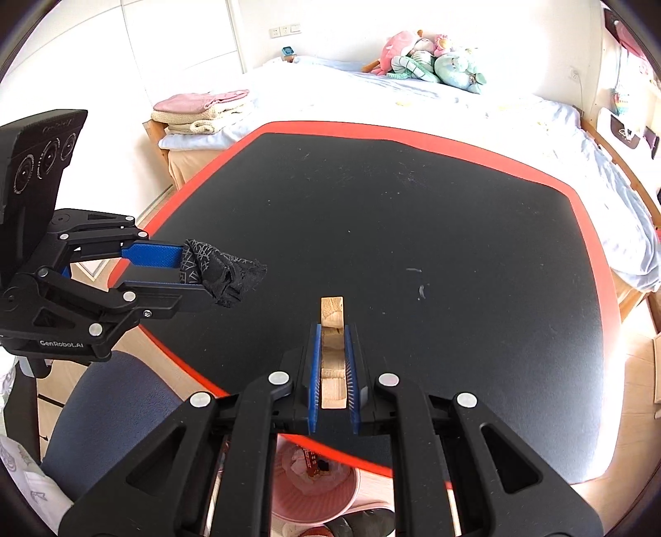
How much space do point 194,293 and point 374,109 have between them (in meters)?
0.789

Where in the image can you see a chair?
(108, 417)

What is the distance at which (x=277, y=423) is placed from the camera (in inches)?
2.62

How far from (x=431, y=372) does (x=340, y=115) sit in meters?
0.735

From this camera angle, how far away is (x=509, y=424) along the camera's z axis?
0.140 m

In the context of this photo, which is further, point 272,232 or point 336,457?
point 272,232

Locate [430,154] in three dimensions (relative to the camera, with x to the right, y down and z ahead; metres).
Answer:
(0.169, -0.191, 0.375)

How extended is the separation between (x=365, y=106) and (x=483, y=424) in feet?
2.888

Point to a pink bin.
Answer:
[312, 496]

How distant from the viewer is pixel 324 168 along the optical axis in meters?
0.371

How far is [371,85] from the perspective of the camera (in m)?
0.910

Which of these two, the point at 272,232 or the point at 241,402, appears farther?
the point at 272,232

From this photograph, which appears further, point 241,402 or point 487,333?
point 487,333

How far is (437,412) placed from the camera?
6.6cm

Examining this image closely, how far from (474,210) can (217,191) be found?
38.2 cm

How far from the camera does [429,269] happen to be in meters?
0.242

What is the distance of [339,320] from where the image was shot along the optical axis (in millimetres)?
135

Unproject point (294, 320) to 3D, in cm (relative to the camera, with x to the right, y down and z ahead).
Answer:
(-3.2, 4.7, 22.5)

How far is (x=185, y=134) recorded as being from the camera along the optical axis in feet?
2.389
